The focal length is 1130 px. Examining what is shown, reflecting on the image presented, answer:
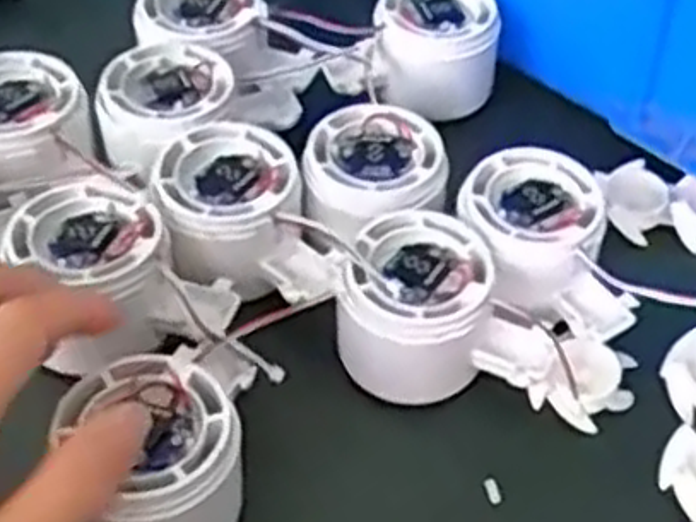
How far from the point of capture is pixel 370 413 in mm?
428

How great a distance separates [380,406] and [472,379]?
0.122 feet

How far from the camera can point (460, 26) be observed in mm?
523

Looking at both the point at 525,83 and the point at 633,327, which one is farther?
the point at 525,83

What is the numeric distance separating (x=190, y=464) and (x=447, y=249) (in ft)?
0.415

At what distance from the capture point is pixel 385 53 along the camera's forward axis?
0.524m

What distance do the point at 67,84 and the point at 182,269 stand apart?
9.8 cm

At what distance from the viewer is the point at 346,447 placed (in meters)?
0.415

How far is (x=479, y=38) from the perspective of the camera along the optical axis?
518 mm

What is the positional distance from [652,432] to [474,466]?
68 mm

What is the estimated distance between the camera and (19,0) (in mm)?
598

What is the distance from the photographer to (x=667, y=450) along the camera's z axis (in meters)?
0.410

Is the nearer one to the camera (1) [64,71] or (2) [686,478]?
(2) [686,478]

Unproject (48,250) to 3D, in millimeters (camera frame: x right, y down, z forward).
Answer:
(-107, -4, 420)

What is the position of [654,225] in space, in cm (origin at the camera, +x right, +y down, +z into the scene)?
(13.6, -1.6, 49.3)

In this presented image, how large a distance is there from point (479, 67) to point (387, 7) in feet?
0.173

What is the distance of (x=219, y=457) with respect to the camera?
0.361 metres

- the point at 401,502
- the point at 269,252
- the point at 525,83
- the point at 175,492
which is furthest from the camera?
the point at 525,83

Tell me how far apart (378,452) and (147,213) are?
0.402 feet

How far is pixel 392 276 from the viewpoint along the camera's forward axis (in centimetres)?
41.3

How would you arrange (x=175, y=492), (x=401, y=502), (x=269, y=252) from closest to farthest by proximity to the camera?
(x=175, y=492) < (x=401, y=502) < (x=269, y=252)

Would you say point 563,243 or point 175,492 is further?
point 563,243

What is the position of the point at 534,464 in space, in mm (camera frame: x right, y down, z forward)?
(70, 76, 426)
